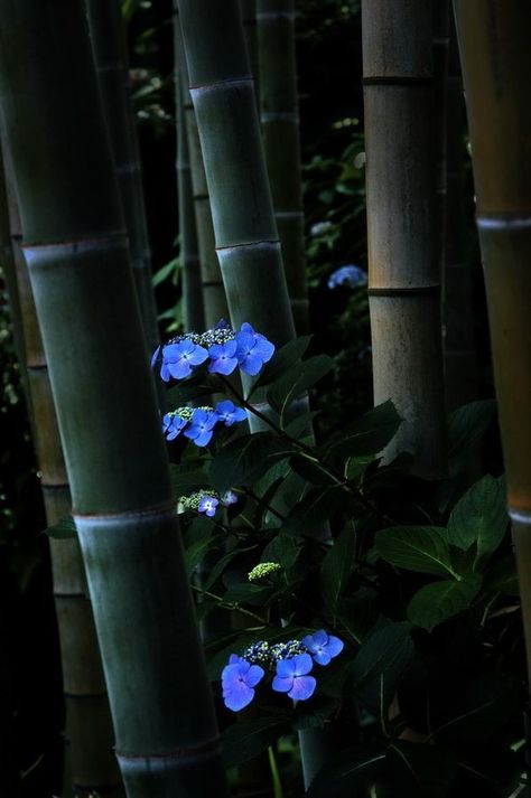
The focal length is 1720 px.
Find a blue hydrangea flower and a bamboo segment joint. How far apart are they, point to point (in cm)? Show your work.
Blue hydrangea flower: at (240, 682), depth ≈ 190.8 cm
Bamboo segment joint: at (171, 754), depth ≈ 180.4 cm
Difference in the image plane ≈ 9.2 cm
Depth difference = 190.8 - 180.4 = 10.4 cm
Distance = √(difference in the image plane² + depth difference²) = √(9.2² + 10.4²) = 13.9 cm
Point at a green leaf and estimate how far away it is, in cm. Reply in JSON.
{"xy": [381, 665], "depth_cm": 188.3}
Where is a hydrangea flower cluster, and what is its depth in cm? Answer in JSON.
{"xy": [282, 666], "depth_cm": 190.6}
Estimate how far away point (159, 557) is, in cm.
177.7
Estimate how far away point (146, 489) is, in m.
1.767
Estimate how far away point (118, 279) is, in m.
1.732
